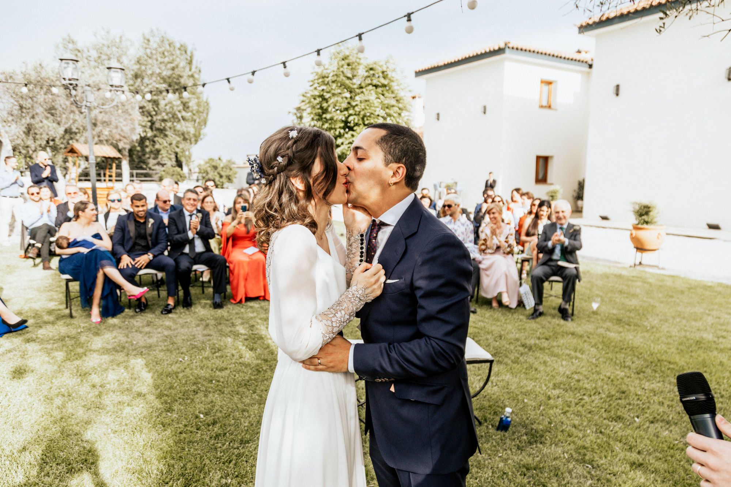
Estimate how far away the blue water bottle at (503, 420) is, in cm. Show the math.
Opposite edges: (510, 407), (501, 431)
Real size ≈ 21.2 cm
Apparent size = √((510 − 501)² + (431 − 407)²) = 26 px
Focal length ≈ 430 px
Depth = focal length × real size ÷ apparent size = 430 × 21.2 ÷ 26 = 350.6 cm
